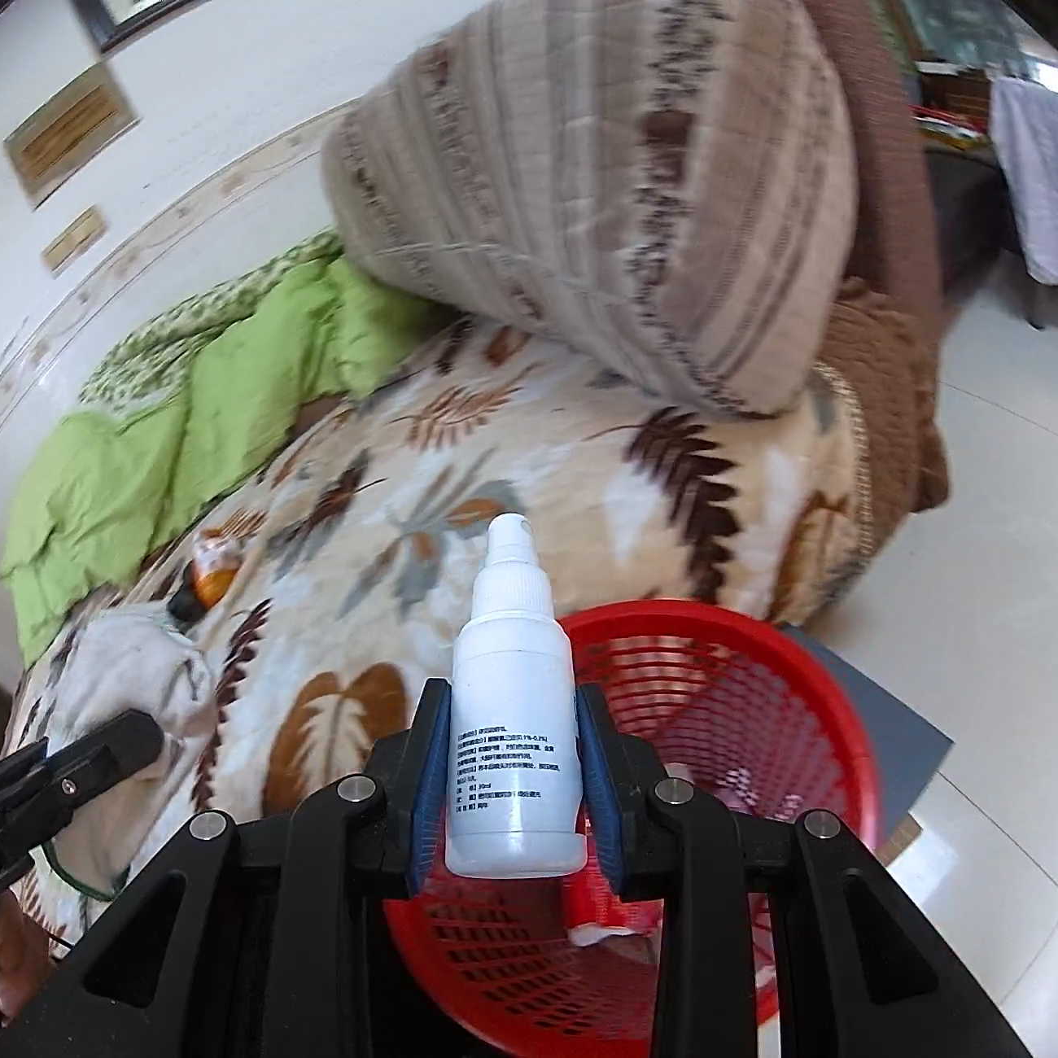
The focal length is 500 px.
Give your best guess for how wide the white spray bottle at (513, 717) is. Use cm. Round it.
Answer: 3cm
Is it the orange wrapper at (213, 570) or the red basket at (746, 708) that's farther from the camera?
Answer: the orange wrapper
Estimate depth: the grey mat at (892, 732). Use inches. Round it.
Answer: 11in
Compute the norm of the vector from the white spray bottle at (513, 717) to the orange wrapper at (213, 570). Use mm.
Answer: 477mm
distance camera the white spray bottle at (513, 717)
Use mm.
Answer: 102mm
